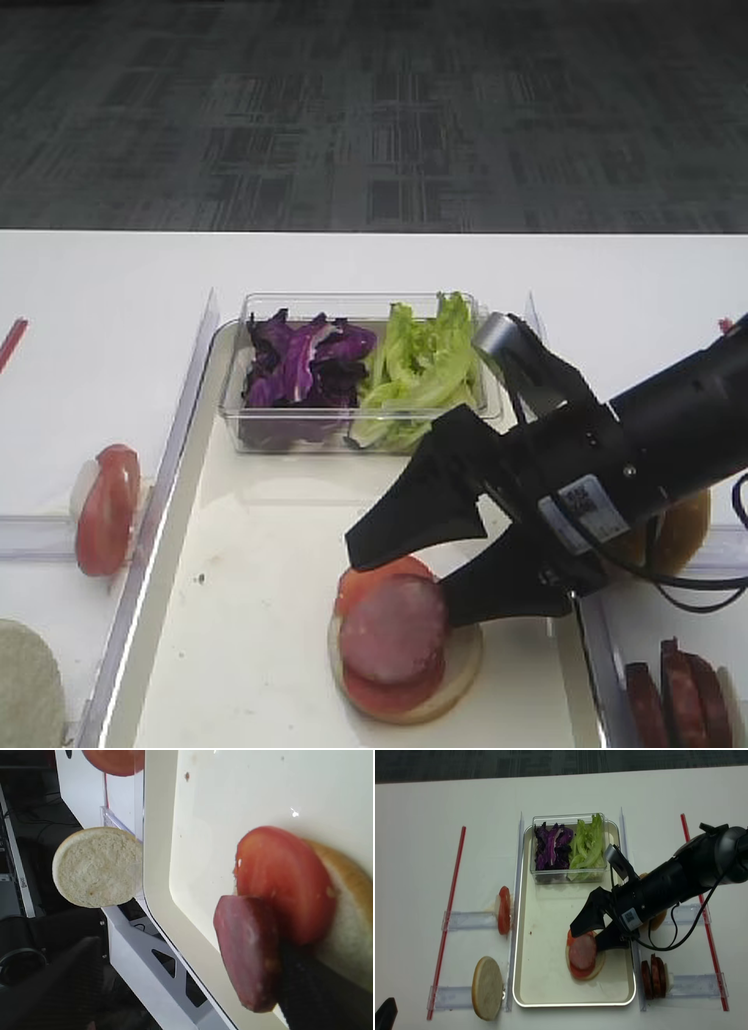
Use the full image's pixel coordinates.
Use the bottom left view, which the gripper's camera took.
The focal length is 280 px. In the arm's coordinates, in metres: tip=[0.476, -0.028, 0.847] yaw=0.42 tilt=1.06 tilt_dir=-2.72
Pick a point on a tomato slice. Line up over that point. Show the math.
Tomato slice: pixel (291, 881)
Where the gripper would land: (227, 946)
Error right in the image ≈ 0.010 m
Error up in the image ≈ 0.030 m
Image right, in the arm's axes = (cos(yaw), sin(yaw)) = (cos(0.42), sin(0.42)) = (0.913, 0.408)
Image up, in the arm's axes = (-sin(yaw), cos(yaw)) = (-0.408, 0.913)
Move = error right × image right + error up × image up = 0.010 × (0.913, 0.408) + 0.030 × (-0.408, 0.913) = (-0.003, 0.031) m
Target = tip + move = (0.476, -0.028) + (-0.003, 0.031) = (0.473, 0.003) m
Length of the move = √((-0.003)² + 0.031²) = 0.031 m
Lined up to begin with (within 0.02 m)? 0.031 ≥ 0.02, so no
